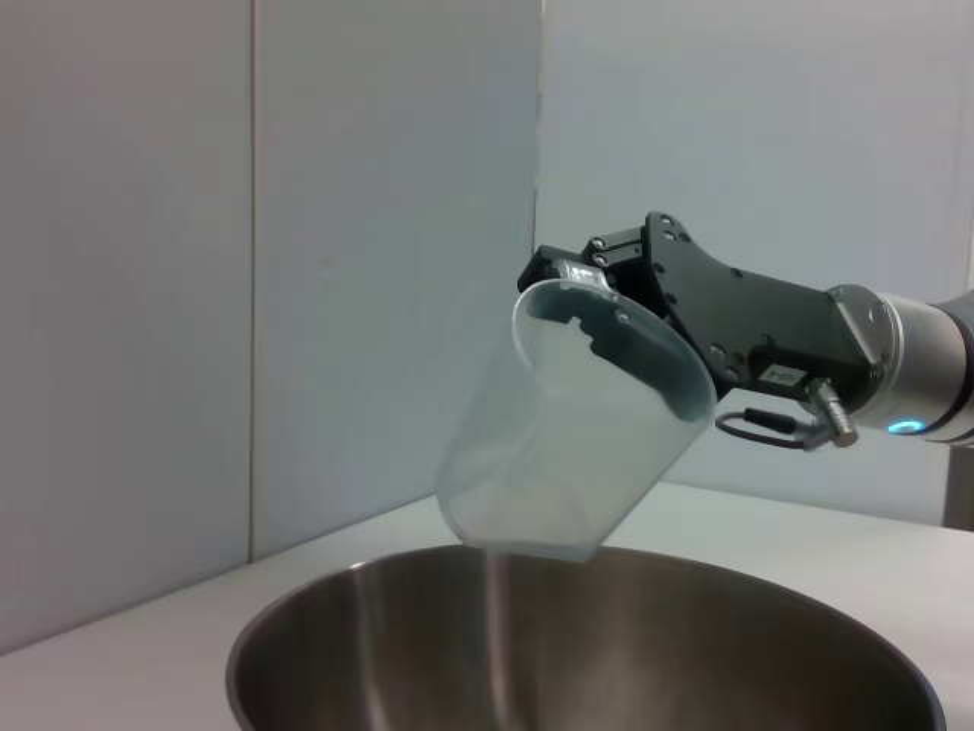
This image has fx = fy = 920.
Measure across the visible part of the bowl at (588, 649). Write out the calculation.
Actual span ≈ 21.6 cm
Opposite edges: (238, 638), (881, 638)
Span in pixels = 881 - 238 = 643 px
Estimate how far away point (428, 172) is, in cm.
75.8
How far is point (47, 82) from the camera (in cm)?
47.1
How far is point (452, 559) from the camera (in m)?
0.392
